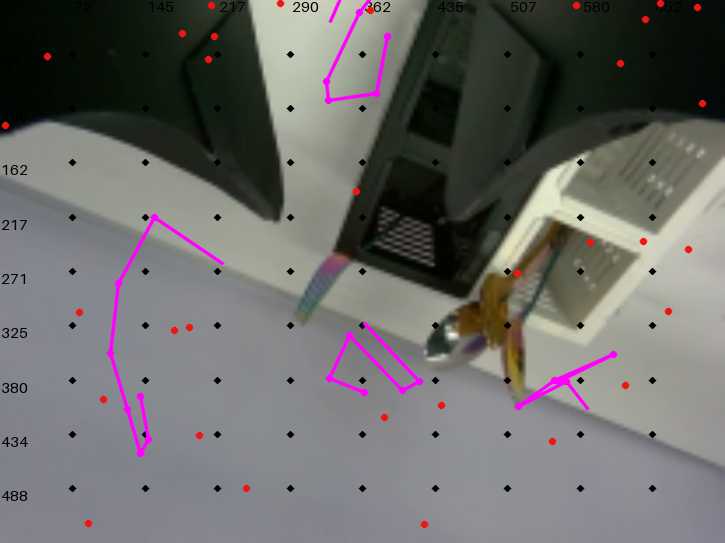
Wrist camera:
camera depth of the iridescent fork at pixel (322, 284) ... 301 mm.
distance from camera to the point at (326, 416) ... 420 mm.
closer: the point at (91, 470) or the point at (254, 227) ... The point at (91, 470).
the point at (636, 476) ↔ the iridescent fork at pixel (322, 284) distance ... 470 mm.
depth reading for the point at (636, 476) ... 518 mm.
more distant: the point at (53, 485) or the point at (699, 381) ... The point at (699, 381).
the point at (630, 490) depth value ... 495 mm.
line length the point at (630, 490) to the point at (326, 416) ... 359 mm.
